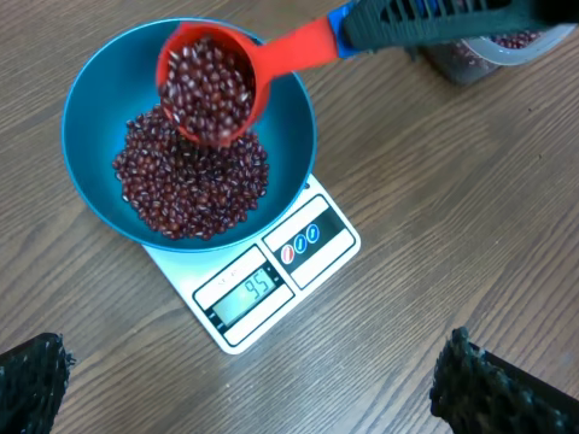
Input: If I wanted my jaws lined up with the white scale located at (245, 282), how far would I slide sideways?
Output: 11 mm to the left.
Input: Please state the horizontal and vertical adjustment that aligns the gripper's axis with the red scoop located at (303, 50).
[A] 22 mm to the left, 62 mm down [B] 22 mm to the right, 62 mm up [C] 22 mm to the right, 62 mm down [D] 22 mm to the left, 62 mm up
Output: B
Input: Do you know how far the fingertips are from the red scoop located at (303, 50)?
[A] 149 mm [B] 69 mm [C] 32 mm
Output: A
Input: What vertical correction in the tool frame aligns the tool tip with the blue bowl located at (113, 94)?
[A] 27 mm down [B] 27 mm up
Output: B
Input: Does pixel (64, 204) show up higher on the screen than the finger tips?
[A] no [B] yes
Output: B
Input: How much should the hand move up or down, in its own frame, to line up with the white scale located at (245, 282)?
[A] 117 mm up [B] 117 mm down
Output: B
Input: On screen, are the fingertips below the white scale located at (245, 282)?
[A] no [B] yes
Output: B
